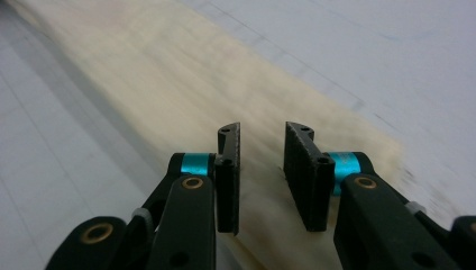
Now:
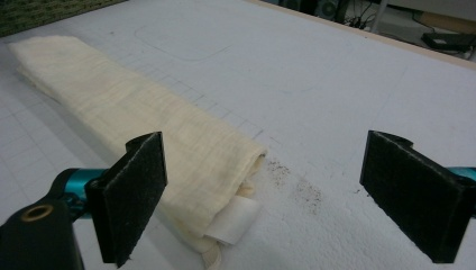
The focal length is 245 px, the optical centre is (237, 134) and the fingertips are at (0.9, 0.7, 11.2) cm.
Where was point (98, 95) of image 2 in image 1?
[112, 32]
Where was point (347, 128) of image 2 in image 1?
out of view
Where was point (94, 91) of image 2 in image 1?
[106, 26]
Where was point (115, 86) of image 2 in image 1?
[136, 17]
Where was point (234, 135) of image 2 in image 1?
[341, 117]
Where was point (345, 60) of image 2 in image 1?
out of view
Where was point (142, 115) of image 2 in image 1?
[184, 75]
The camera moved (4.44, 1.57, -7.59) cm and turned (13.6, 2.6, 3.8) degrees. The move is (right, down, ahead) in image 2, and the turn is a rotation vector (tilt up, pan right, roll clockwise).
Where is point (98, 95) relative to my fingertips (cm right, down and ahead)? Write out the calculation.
Same point in image 1: (112, 32)
Lens distortion: small
Without the rotation = (112, 32) rotated by (-13.6, -2.6, -3.8) degrees = (102, 102)
Disparity in y = 102 - 95 = 7 px, too small to triangulate
Depth ~ 22.2 cm
Right of the camera ~ -12.8 cm
Down from the camera ~ -3.6 cm
Offset = (right, down, depth) - fingertips = (-12.8, -3.6, 22.2) - (0.9, 0.7, 11.2) = (-13.7, -4.3, 11.0) cm
Between the fingers? no
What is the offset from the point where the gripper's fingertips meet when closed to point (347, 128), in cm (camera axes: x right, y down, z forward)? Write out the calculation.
Same point in image 1: out of view, so can't triangulate
Depth ~ 22.7 cm
Right of the camera = (x - centre x) * depth / focal length = (347 - 237) * 22.7 / 245 = 10.2 cm
Down from the camera = (y - centre y) * depth / focal length = (128 - 134) * 22.7 / 245 = -0.6 cm
Offset = (right, down, depth) - fingertips = (10.2, -0.6, 22.7) - (0.9, 0.7, 11.2) = (9.3, -1.3, 11.5) cm
Between the fingers? no
